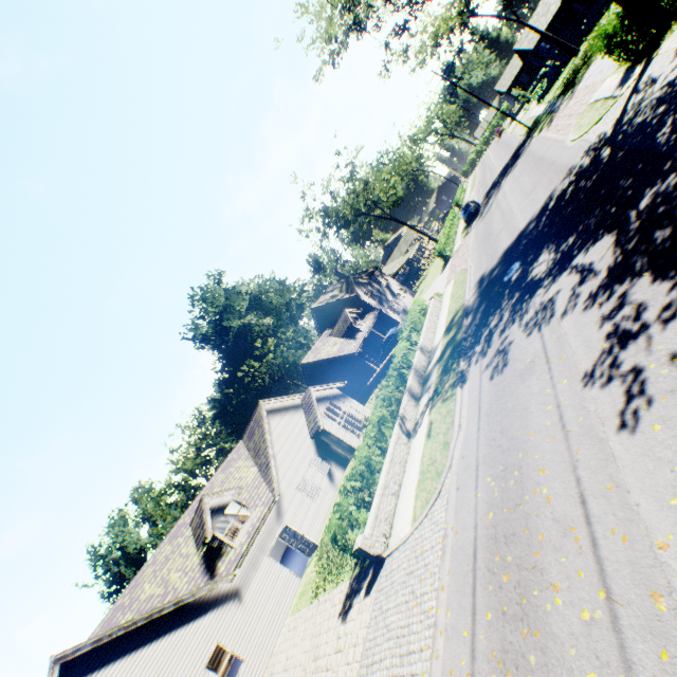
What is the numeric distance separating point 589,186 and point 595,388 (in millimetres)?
10007

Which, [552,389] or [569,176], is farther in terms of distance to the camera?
[569,176]

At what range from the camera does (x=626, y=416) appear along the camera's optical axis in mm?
5664

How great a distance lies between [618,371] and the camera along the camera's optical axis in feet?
20.9

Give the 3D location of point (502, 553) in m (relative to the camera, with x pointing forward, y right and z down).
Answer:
(6.40, 3.11, 4.07)

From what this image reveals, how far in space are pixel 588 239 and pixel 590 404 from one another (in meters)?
6.45

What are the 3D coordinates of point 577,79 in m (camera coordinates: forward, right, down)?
(27.47, 19.36, -20.99)

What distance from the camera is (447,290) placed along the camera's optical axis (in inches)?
1054

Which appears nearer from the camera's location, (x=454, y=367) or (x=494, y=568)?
(x=494, y=568)

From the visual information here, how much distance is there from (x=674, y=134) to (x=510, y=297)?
6332 mm

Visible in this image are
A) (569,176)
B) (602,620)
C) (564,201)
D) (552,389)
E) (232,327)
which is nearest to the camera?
(602,620)

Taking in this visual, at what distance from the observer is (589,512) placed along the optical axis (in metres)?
5.29

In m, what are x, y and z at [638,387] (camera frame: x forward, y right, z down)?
(5.77, 5.11, 0.84)

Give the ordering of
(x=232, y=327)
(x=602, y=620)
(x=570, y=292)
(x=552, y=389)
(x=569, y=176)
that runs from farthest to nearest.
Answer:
(x=232, y=327) → (x=569, y=176) → (x=570, y=292) → (x=552, y=389) → (x=602, y=620)

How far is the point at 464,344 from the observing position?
1567cm

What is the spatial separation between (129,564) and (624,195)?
287 ft

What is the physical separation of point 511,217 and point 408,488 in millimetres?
18295

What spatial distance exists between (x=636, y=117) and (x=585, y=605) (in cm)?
1577

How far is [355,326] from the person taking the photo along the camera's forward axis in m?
38.0

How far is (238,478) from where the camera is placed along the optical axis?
77.3 ft

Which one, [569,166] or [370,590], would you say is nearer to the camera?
[370,590]

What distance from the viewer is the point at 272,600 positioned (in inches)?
672

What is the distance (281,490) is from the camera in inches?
835
